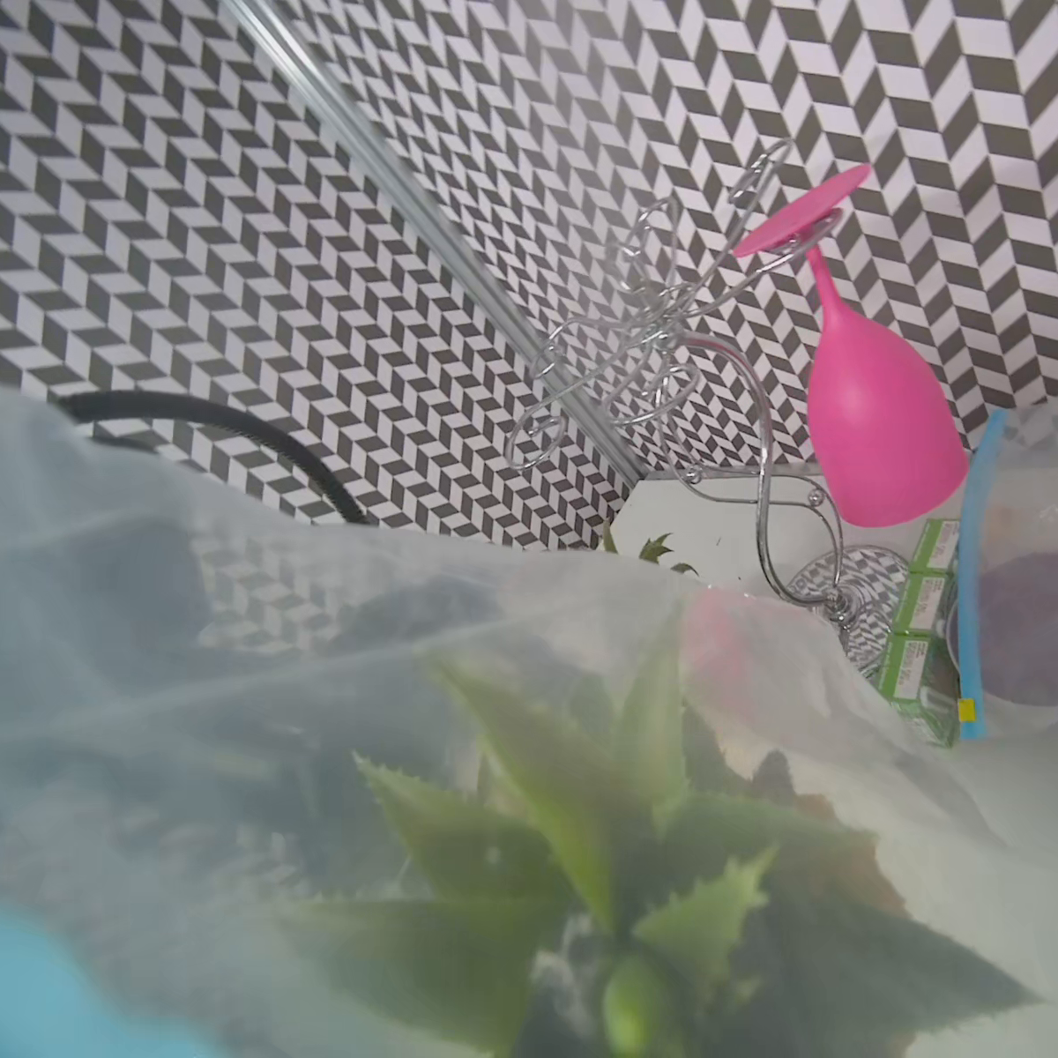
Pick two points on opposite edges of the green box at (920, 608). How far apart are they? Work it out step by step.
Real size ≈ 4.8 cm
Edge pixels: (911, 634), (933, 573)
Apparent size = √((933 − 911)² + (634 − 573)²) = 65 px
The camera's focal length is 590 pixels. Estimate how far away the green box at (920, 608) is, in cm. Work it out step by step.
Distance = focal length × real size / apparent size = 590 × 4.8 / 65 = 43.6 cm
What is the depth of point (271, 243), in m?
0.654
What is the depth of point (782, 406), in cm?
68.7
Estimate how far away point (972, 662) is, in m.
0.380
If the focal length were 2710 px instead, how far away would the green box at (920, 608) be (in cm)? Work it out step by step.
Distance = focal length × real size / apparent size = 2710 × 4.8 / 65 = 200.1 cm
